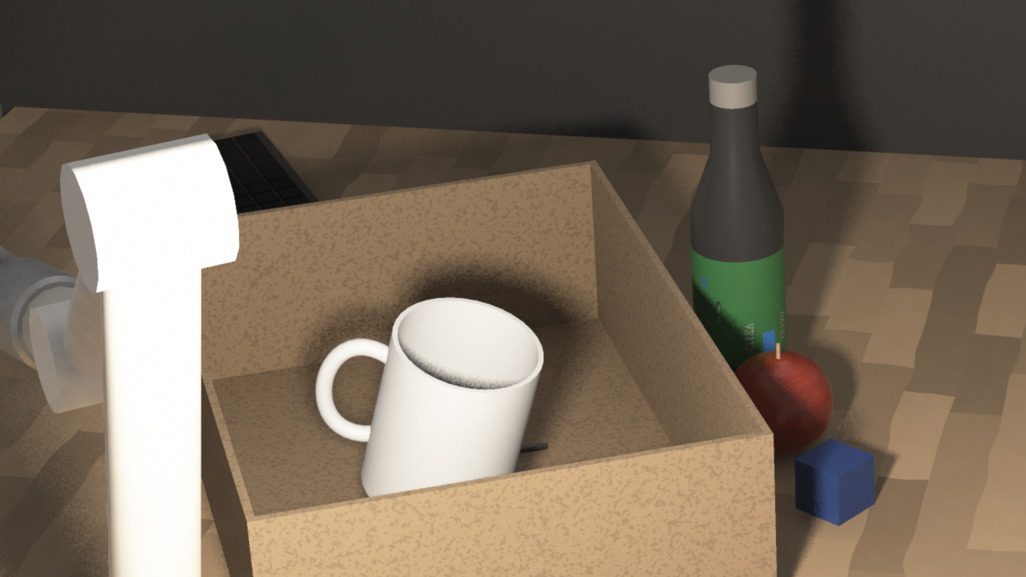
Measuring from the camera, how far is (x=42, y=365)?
1672 millimetres

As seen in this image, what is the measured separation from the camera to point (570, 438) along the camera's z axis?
6.501 feet

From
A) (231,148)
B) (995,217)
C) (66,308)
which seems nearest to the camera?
(66,308)

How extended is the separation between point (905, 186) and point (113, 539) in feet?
3.156

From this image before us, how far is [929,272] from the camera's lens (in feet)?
7.122

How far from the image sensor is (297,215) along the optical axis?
204.6 cm

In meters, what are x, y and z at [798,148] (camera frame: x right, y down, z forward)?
(0.220, -0.108, 2.375)

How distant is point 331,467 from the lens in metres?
1.966

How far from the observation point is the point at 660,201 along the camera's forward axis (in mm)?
2304

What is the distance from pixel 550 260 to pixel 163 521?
67.2cm

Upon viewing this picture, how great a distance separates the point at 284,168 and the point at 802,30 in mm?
410

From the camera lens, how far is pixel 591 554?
174.0 centimetres

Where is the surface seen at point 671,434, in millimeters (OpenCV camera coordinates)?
(101, 93, 1965)

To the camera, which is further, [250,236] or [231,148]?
[231,148]

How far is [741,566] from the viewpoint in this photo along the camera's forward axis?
176.7 centimetres

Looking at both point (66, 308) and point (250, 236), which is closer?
point (66, 308)

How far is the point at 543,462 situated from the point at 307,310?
22.2 centimetres

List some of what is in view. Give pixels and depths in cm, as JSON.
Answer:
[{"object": "block", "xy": [834, 482], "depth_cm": 185.9}, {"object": "mug", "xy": [433, 412], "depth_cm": 173.6}]
